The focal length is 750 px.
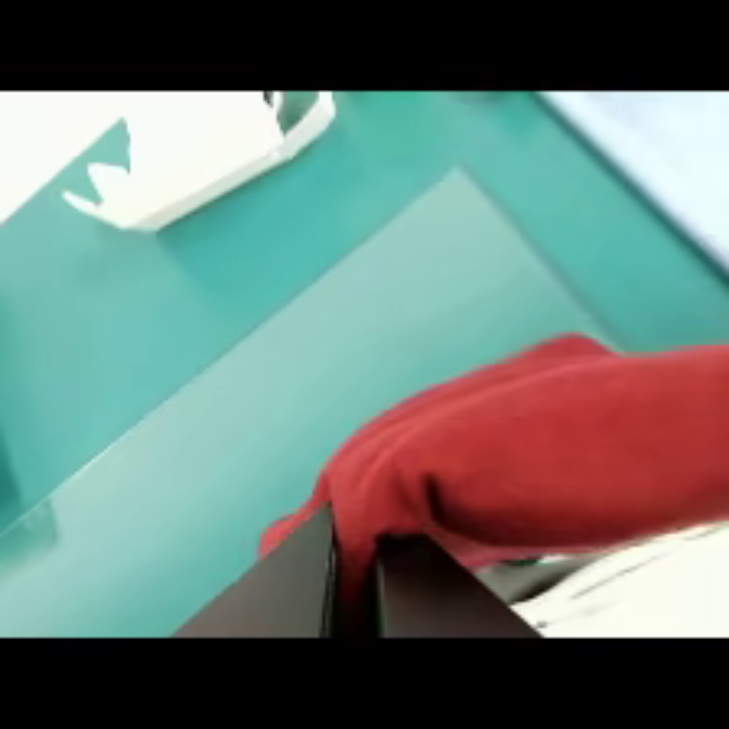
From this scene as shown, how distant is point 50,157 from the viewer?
783 mm

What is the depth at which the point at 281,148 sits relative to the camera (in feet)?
2.170

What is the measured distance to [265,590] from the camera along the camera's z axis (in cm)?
11.9

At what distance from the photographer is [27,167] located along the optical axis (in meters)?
0.784

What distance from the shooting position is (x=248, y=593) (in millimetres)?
118

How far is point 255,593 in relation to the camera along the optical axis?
118 millimetres

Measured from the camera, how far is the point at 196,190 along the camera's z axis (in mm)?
670

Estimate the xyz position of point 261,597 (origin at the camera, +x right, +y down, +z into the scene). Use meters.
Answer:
(-0.009, 0.030, 0.117)

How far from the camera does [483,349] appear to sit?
21.04 inches

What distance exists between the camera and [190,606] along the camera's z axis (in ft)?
1.809
